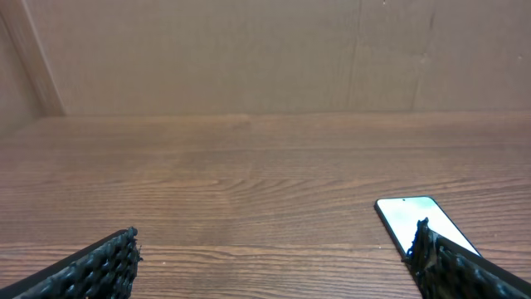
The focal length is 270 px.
Q: What is the depth value of the phone? Report lengths in m.
A: 0.329
Q: What left-right shift would put the TCP in line with the phone? Report lengths in m.
A: right by 0.166
